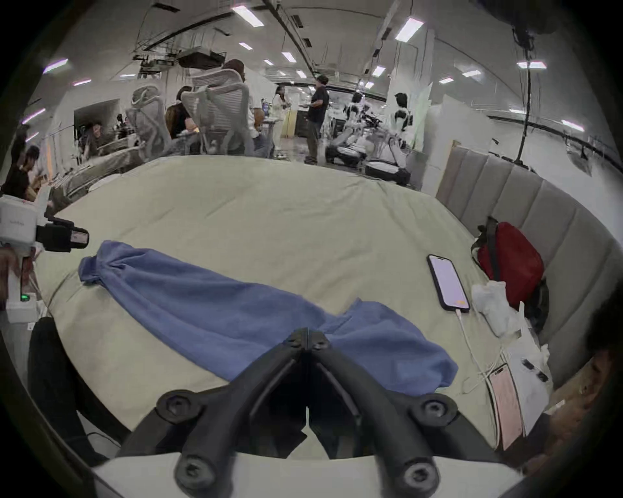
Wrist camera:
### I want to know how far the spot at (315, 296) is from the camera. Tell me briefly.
Depth: 27.3 centimeters.

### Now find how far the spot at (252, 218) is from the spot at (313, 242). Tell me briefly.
Roughly 16.0 centimeters.

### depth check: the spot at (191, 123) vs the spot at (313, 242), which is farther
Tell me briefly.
Farther: the spot at (191, 123)

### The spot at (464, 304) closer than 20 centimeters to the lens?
No

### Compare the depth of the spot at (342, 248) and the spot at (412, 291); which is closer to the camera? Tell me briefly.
The spot at (412, 291), by the look of it.

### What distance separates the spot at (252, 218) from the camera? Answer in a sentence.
The depth is 41.7 centimeters.

